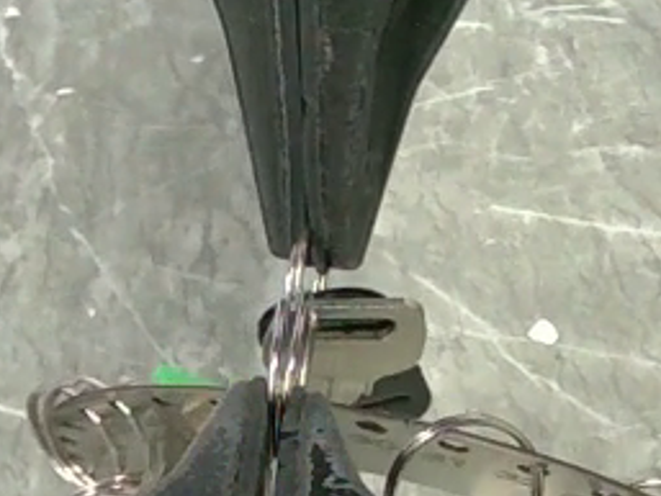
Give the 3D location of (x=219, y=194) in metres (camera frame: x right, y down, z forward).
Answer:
(-0.046, -0.022, 0.466)

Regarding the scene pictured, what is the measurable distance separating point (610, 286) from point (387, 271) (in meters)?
0.083

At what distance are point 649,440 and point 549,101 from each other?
0.490 feet

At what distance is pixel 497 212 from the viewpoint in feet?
1.388

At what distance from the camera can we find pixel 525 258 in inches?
16.11

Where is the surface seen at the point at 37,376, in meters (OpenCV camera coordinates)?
(-0.116, 0.051, 0.440)

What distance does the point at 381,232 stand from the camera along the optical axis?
0.432 metres

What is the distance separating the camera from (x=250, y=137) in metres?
0.149

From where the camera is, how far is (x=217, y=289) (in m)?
0.440

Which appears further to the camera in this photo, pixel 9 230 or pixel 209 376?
pixel 9 230

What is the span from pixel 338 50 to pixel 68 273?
1.150ft

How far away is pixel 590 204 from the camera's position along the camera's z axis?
41.3 centimetres

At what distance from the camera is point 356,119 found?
0.464 ft

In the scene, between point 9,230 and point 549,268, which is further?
point 9,230

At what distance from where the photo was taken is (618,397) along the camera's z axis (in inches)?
14.55

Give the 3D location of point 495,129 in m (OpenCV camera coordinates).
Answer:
(0.066, -0.047, 0.444)

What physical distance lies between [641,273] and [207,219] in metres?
0.176

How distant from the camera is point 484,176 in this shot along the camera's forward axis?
43.3 cm

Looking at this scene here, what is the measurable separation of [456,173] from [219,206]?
0.325 ft

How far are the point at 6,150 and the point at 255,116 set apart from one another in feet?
1.302
